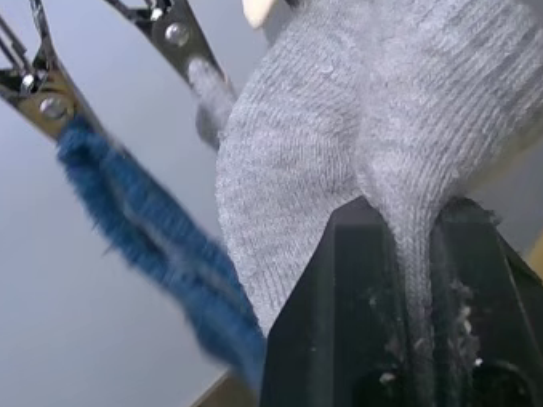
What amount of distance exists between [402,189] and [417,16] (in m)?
0.029

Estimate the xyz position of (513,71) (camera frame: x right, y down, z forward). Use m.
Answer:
(0.036, -0.020, 0.088)

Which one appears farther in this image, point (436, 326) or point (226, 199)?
point (226, 199)

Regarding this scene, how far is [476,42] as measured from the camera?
8.9cm

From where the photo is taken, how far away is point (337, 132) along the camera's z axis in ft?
0.347

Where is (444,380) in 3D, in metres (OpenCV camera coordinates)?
(0.020, 0.020, 0.071)

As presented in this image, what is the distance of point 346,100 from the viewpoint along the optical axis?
0.343 feet

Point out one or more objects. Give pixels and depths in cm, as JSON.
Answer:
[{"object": "light grey sock", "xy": [396, 106], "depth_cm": 9.2}]

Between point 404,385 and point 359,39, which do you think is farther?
point 359,39

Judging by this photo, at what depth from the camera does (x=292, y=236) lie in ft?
0.369

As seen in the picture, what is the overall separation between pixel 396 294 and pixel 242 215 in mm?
49

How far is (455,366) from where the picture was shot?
0.067 meters

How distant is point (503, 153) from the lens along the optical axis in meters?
0.089

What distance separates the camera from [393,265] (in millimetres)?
78

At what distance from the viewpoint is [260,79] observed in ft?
0.400
